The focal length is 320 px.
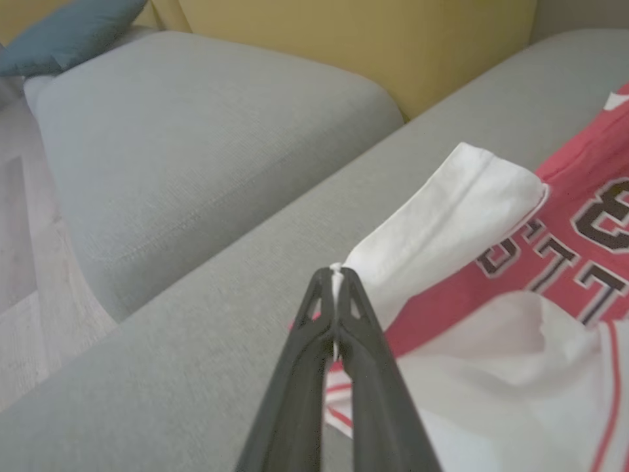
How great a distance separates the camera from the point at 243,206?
44.5 centimetres

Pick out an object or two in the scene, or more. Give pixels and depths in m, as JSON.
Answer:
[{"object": "blue pillow", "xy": [65, 32], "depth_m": 1.142}]

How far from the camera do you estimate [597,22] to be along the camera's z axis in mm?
539

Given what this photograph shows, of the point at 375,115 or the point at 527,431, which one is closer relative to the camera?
the point at 527,431

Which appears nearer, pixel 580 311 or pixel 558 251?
pixel 580 311

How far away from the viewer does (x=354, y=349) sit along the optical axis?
7.5 cm

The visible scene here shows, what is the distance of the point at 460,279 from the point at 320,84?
1.540 feet

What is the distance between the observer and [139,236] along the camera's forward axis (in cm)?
41.0

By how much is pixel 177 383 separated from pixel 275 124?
0.39 m

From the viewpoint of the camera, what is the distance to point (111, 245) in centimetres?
41.2

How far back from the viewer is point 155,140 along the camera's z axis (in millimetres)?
521

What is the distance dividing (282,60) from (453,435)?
2.408ft

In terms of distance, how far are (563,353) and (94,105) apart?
0.91 metres

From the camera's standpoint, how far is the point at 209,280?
0.29 m

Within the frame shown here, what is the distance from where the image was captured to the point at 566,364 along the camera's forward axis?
15.0 centimetres

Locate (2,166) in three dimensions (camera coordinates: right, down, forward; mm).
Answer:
(-1587, -356, 1664)

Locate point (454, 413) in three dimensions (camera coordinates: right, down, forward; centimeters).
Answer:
(6.9, 8.8, 14.9)

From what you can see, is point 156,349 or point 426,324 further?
point 156,349
